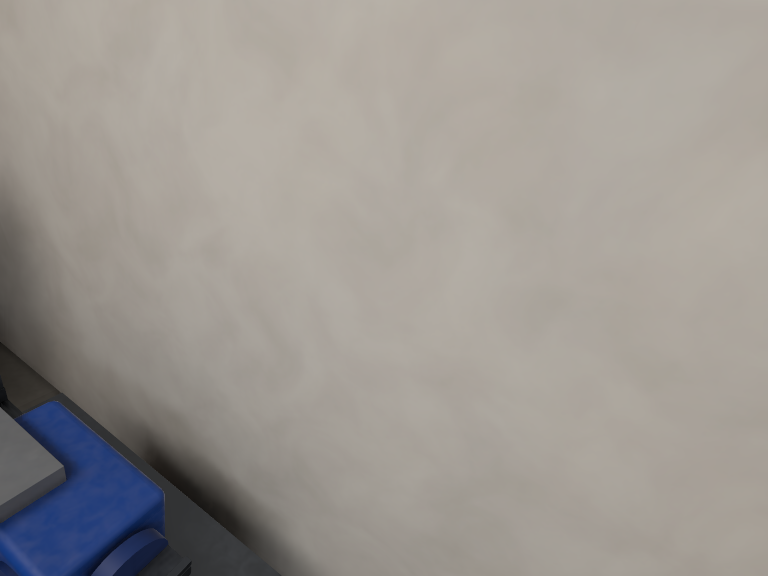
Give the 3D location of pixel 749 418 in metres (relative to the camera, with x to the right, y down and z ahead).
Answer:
(0.782, 0.279, 0.859)

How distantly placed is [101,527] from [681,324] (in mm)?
1589

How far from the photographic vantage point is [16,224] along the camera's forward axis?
213.8 centimetres

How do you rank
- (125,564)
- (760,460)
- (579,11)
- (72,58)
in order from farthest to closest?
1. (72,58)
2. (125,564)
3. (760,460)
4. (579,11)

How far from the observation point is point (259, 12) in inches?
42.50

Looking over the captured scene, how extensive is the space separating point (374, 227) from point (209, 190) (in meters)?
0.65

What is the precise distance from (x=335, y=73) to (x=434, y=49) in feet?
0.89

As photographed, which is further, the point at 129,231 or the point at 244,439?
the point at 244,439

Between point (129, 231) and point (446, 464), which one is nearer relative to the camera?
point (446, 464)

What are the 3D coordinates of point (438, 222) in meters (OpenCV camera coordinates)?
(0.141, -0.169, 1.039)

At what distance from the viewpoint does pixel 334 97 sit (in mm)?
1060

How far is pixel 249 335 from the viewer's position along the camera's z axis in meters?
1.54

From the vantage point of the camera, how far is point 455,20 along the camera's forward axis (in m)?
0.87

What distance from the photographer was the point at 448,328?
1.13 metres

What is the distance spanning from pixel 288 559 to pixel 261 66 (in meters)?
2.12

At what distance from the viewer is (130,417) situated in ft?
7.43

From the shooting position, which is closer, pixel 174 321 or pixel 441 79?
pixel 441 79

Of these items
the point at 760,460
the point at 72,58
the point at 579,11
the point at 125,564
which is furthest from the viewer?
the point at 72,58

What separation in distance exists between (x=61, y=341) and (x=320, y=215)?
2.13 metres

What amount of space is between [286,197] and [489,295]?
679 mm

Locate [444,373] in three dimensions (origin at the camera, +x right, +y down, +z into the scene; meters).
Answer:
(0.178, 0.252, 1.184)

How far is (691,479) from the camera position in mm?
956

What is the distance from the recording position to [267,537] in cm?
198.9
